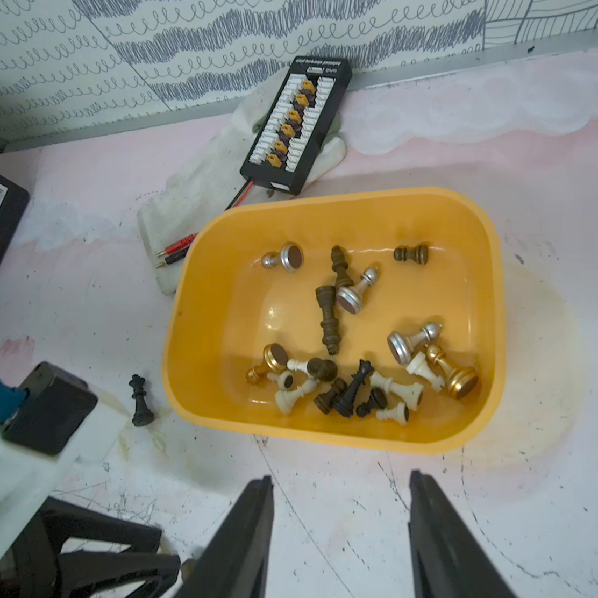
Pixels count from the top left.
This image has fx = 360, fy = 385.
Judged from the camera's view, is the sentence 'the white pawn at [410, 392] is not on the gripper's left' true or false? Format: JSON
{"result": "true"}

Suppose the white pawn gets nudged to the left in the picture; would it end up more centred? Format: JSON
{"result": "yes"}

